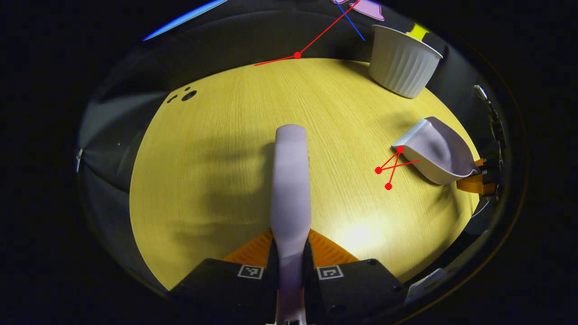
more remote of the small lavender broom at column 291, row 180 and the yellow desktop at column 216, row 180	the yellow desktop
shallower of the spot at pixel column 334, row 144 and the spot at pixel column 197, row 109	the spot at pixel column 334, row 144
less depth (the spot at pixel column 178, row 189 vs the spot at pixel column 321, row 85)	the spot at pixel column 178, row 189
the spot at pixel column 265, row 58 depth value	34 centimeters
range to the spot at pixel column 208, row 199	18 centimeters
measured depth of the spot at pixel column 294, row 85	28 centimeters
